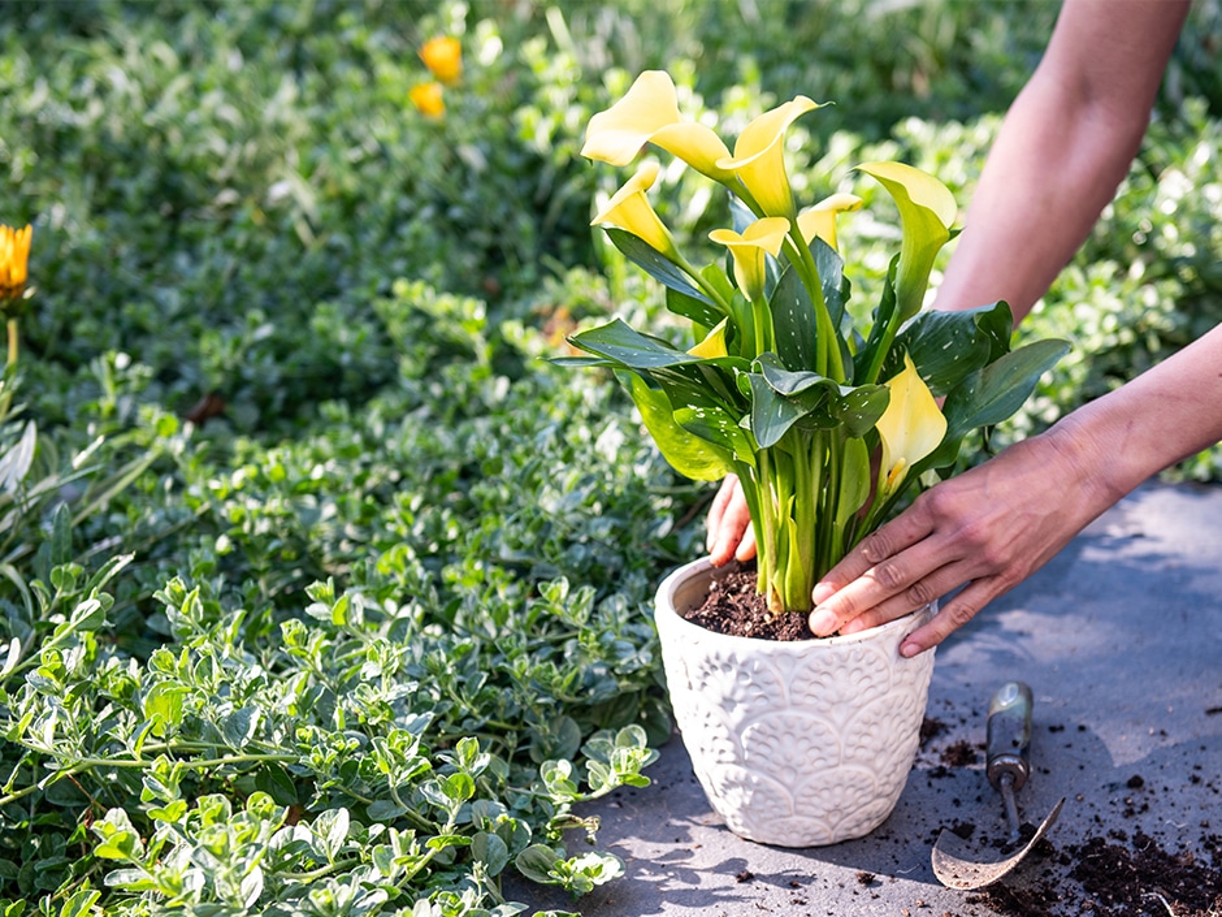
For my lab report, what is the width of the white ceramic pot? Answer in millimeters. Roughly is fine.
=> 166 millimeters.
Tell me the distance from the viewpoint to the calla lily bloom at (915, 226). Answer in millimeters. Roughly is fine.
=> 977 millimeters.
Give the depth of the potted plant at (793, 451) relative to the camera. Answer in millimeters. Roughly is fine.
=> 1010 millimeters.
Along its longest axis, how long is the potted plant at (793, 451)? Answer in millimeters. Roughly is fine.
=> 421 millimeters.
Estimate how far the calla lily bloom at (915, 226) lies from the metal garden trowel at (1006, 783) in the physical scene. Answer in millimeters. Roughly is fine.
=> 339 millimeters.
